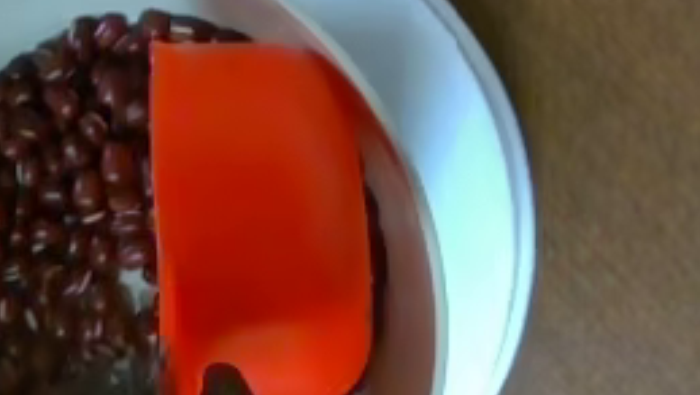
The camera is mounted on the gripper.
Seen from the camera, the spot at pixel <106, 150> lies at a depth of 16.8 cm.
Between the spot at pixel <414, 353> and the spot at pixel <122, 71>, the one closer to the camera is the spot at pixel <414, 353>.
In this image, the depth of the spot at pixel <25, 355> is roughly 17.4 cm.
